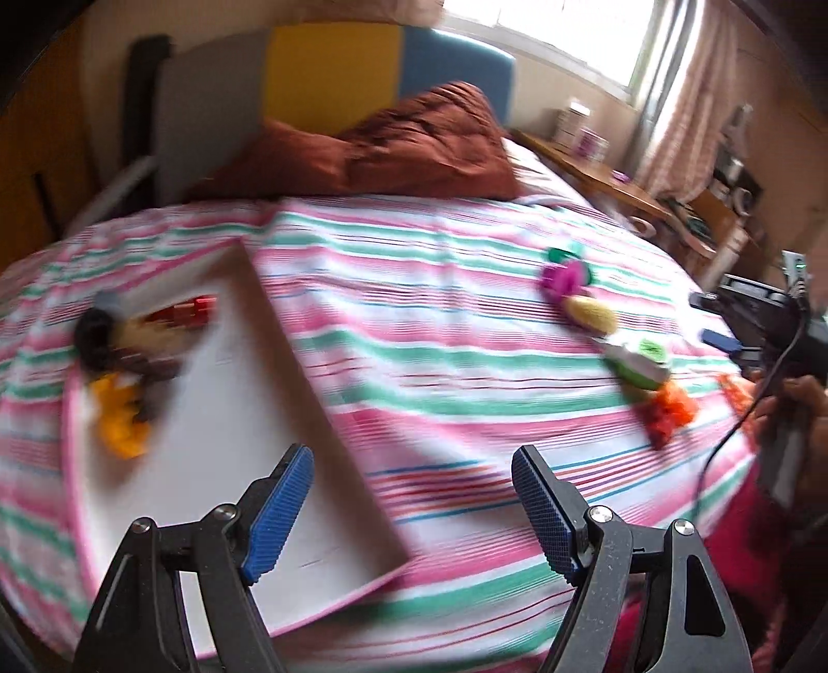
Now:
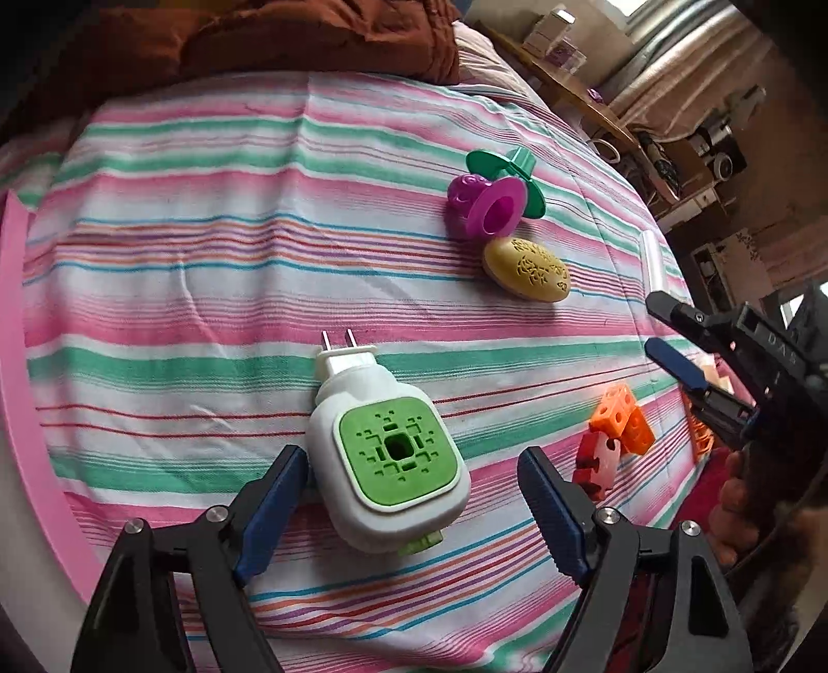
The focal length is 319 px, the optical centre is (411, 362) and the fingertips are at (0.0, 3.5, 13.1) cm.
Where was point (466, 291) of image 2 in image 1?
[560, 329]
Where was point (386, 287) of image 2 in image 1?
[520, 325]
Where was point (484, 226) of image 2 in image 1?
[562, 293]
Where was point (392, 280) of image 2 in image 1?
[522, 322]
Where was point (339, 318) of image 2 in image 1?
[501, 338]
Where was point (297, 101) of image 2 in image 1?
[435, 221]
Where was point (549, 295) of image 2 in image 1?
[609, 329]
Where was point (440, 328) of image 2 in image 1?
[552, 346]
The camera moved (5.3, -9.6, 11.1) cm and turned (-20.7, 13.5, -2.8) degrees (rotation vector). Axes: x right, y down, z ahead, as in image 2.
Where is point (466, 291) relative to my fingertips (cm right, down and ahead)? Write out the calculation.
Same point in image 1: (560, 329)
Lens distortion: small
Without the rotation = (560, 329) rotated by (20.7, -13.5, 2.8) degrees = (490, 216)
Disparity in y = 216 - 291 = -75 px
Pixels from centre = 216 - 362 = -146 px
Depth = (focal length * move down - pixels from centre * move ahead) / disparity = (319 * (-9.6) - (-146) * 11.1) / (-75) = (-3062.4 - (-1620.6)) / (-75) = -1441.8 / (-75) = 19.2 cm
Right of the camera ~ 3.4 cm
Down from the camera ~ -4.4 cm
From the fingertips = (right, down, depth) - fingertips = (3.4, -4.4, 19.2) - (0.0, 3.5, 13.1) = (3.4, -7.9, 6.1) cm
Would closing now pinch that exact spot? no
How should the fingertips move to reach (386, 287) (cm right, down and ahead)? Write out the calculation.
Same point in image 1: (520, 325)
Lens distortion: small
Without the rotation = (520, 325) rotated by (20.7, -13.5, 2.8) degrees = (452, 207)
Disparity in y = 207 - 287 = -80 px
Pixels from centre = 207 - 362 = -155 px
Depth = (focal length * move down - pixels from centre * move ahead) / disparity = (319 * (-9.6) - (-155) * 11.1) / (-80) = (-3062.4 - (-1720.5)) / (-80) = -1341.9 / (-80) = 16.8 cm
Right of the camera = (x - centre x) * depth / focal length = (386 - 411) * 16.8 / 319 = -1.3 cm
Down from the camera = (y - centre y) * depth / focal length = (287 - 362) * 16.8 / 319 = -3.9 cm
From the fingertips = (right, down, depth) - fingertips = (-1.3, -3.9, 16.8) - (0.0, 3.5, 13.1) = (-1.3, -7.4, 3.7) cm
Would closing now pinch that exact spot? no
